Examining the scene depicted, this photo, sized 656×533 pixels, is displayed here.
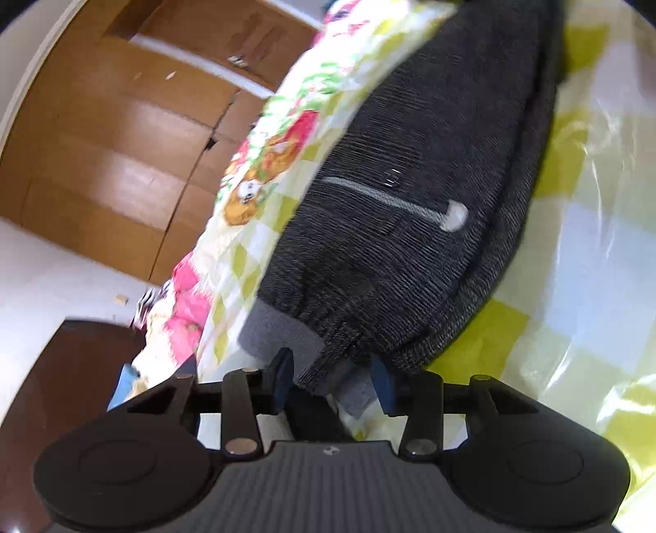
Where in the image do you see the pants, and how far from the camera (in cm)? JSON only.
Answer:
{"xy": [410, 245], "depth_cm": 16.5}

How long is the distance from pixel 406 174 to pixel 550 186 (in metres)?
0.093

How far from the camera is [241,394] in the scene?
0.279 feet

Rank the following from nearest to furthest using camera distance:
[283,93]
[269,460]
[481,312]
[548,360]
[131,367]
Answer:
1. [269,460]
2. [548,360]
3. [481,312]
4. [131,367]
5. [283,93]

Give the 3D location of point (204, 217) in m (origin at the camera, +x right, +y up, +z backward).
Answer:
(-0.925, 0.496, -2.065)

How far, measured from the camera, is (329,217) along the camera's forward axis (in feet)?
0.663

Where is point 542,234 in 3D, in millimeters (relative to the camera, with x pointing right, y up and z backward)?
(96, 23, -114)

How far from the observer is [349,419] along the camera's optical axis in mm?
183

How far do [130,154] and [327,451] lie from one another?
2.369 metres

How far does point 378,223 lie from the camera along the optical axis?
182mm

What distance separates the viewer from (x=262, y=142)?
2.957ft

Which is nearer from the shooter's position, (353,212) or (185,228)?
(353,212)

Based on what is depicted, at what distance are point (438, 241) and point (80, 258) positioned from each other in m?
2.518

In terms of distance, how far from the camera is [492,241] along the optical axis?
0.137 meters

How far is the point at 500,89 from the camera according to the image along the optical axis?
0.143 meters

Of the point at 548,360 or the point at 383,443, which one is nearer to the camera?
the point at 383,443

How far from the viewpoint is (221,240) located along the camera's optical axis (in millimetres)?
782

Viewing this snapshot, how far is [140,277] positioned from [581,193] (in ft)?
8.131
